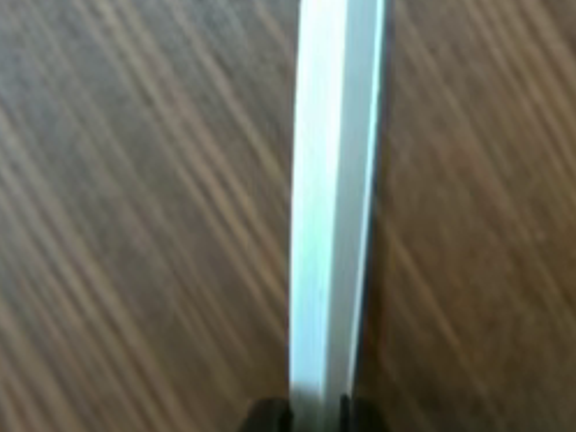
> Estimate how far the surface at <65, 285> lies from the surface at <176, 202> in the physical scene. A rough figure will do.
Somewhere around 2 cm.
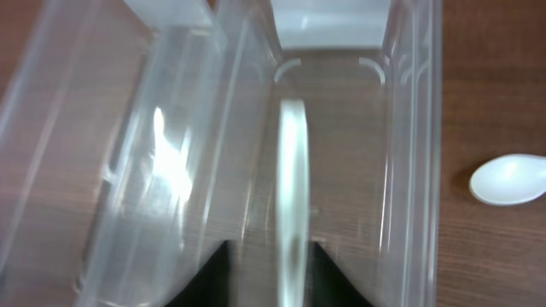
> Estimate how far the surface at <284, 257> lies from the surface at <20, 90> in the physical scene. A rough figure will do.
Somewhere around 40 cm.
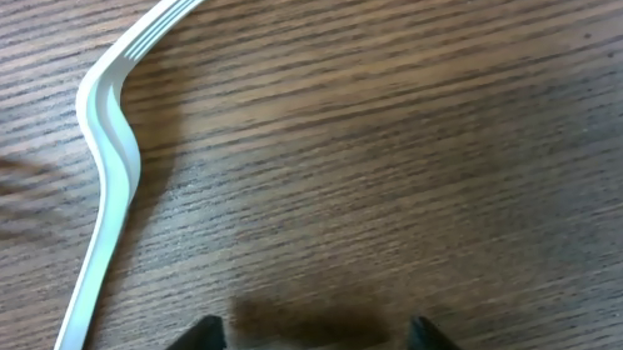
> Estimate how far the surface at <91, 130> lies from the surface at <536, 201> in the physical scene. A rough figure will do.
Somewhere around 11 cm.
